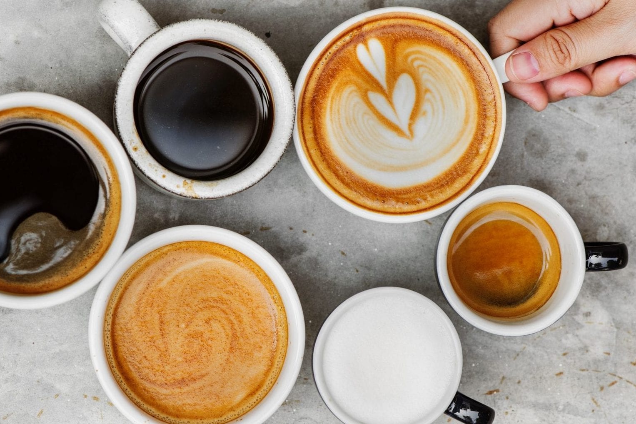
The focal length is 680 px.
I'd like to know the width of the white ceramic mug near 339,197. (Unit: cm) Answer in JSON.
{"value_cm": 9.6}
